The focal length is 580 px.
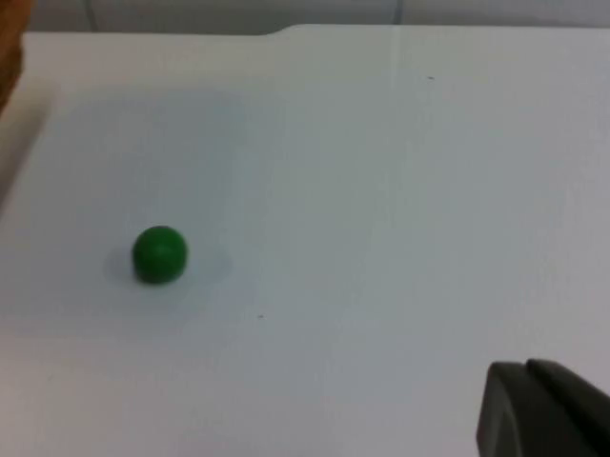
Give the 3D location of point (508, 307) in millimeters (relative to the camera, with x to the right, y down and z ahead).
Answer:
(160, 49, 457)

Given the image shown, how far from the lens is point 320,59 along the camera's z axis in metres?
0.689

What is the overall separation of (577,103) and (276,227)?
14.35 inches

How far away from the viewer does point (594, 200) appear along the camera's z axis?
0.534 m

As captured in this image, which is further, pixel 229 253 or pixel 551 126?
pixel 551 126

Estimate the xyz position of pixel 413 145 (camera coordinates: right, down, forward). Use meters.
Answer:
(0.110, -0.101, 0.586)

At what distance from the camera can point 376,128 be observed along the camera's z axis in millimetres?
605

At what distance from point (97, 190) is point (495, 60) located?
46.8cm

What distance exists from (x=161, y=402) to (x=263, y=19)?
0.545 metres

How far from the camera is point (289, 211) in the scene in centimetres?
52.7

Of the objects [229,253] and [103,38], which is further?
[103,38]

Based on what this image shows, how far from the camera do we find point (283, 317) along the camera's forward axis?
45.2cm

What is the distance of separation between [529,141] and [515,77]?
113mm

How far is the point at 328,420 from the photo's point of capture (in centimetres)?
39.8

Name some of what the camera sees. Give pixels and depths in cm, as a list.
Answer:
- ball [159,255]: 44.9 cm

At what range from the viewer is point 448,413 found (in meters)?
0.401

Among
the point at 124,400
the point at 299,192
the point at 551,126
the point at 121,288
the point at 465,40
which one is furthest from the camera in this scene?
the point at 465,40

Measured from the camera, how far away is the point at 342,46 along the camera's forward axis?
0.707 metres
